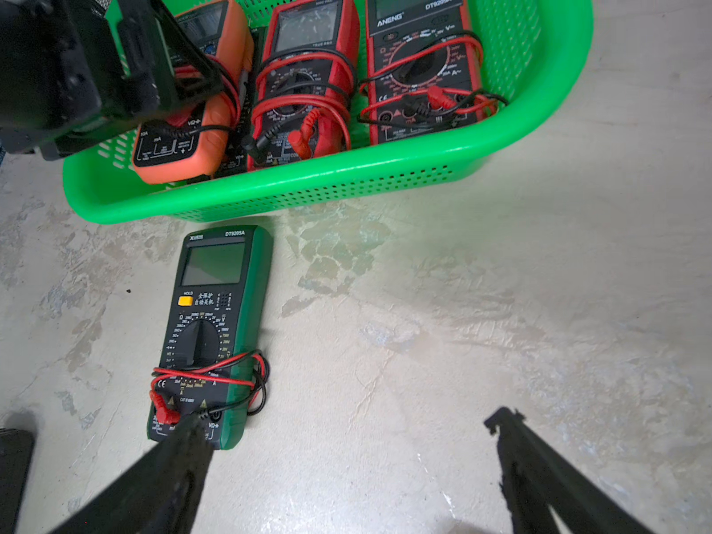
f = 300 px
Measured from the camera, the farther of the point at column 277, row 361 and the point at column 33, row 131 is the point at column 277, row 361.
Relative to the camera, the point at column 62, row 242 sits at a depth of 15 inches.
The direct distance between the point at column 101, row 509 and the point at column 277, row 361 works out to 8 inches.
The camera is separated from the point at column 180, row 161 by 9 inches.
